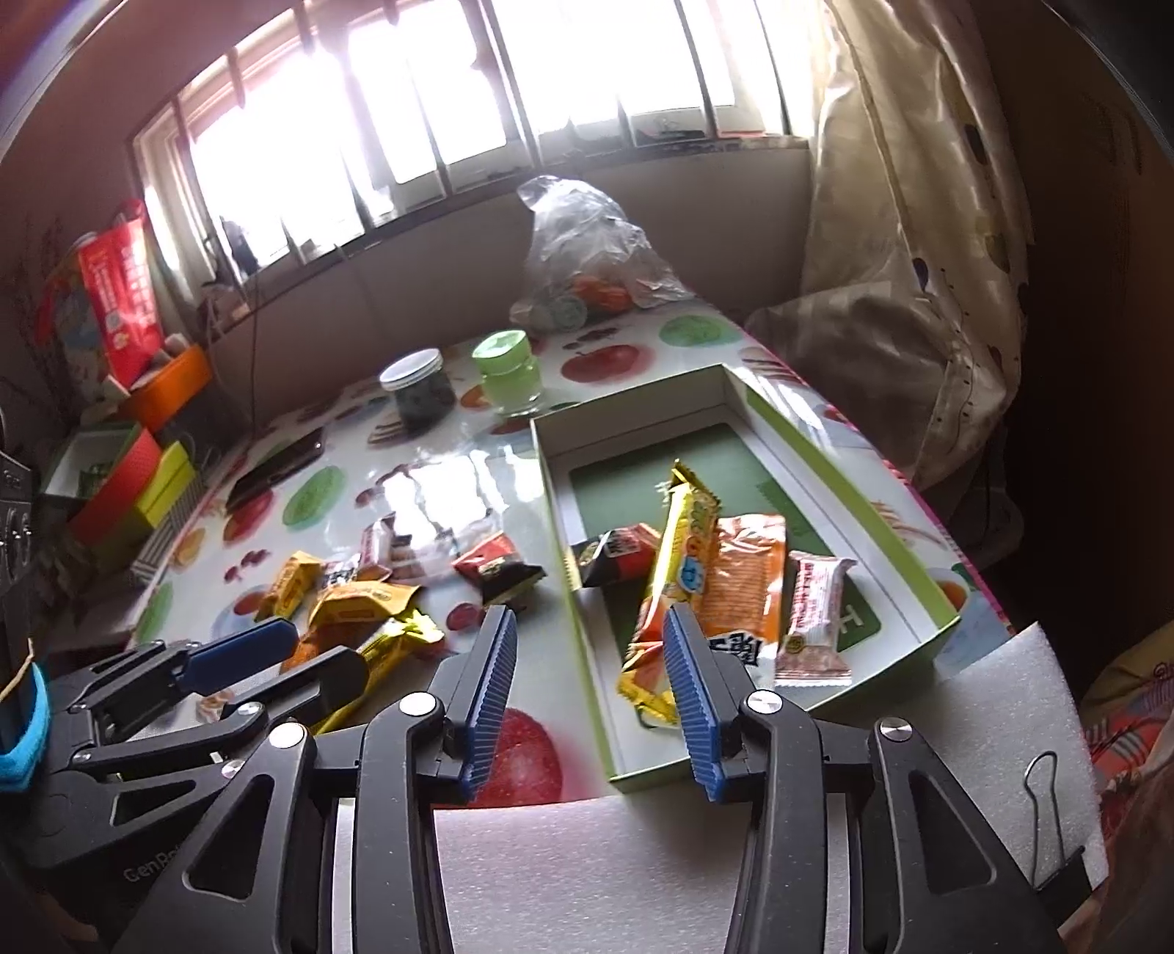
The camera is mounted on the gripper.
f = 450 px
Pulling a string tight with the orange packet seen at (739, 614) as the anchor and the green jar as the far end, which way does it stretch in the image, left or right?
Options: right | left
left
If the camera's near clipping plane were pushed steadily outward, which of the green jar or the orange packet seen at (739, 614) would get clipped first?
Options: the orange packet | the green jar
the orange packet
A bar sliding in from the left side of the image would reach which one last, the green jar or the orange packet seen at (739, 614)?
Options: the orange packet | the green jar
the orange packet
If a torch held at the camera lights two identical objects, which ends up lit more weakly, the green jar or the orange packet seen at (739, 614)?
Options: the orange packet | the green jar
the green jar
